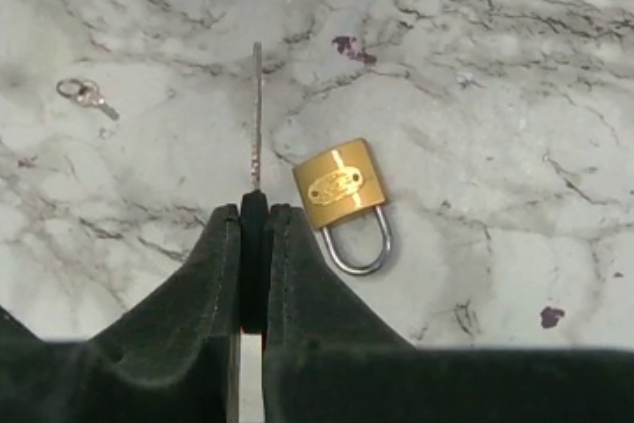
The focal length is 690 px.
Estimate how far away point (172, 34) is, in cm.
37.4
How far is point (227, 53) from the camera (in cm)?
35.7
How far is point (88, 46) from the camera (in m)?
0.40
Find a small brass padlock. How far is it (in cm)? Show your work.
Position in the image: (338, 181)
Endpoints: (326, 151), (372, 273)
Apparent size = √((372 - 326)² + (273 - 151)²) = 130 px
Physical size ≈ 5.7 cm
Depth = focal length × physical size / apparent size = 690 × 5.7 / 130 = 30.3 cm
